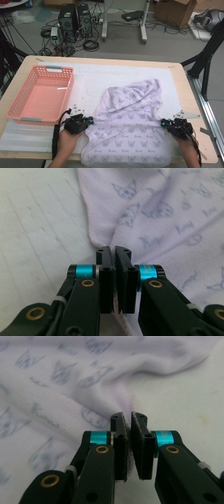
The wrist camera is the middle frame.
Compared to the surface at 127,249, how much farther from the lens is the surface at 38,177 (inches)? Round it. 2 in
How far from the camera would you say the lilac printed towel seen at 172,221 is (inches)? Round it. 6 in
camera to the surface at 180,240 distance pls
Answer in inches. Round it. 6 in
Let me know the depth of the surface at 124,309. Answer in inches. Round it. 3 in
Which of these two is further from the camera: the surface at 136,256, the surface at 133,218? the surface at 133,218
